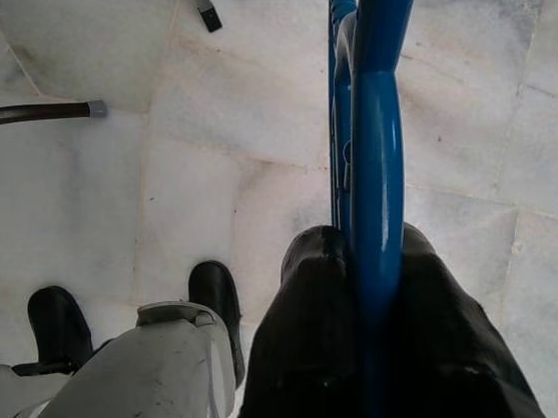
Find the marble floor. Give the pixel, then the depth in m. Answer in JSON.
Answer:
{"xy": [94, 195], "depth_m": 0.647}

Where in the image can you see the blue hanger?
[376,115]

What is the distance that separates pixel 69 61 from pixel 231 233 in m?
0.38

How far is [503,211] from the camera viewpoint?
2.134 ft

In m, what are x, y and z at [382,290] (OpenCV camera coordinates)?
(0.017, 0.014, 0.066)

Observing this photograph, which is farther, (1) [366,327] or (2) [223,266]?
(2) [223,266]

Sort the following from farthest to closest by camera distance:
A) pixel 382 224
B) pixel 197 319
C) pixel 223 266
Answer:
pixel 223 266, pixel 197 319, pixel 382 224

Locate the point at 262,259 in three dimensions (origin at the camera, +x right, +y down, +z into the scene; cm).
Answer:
(-2.6, 8.1, 64.7)

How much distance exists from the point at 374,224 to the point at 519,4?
2.503ft

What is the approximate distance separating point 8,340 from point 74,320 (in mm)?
129

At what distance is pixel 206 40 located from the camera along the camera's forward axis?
2.103 ft

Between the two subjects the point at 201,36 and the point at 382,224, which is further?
the point at 201,36

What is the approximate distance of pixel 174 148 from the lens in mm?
644

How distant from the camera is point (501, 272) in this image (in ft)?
2.15

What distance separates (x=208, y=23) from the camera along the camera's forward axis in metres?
0.64

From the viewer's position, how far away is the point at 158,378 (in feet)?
0.65

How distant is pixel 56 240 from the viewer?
0.65 meters

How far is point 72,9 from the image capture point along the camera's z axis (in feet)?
2.11

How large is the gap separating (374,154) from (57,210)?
688mm
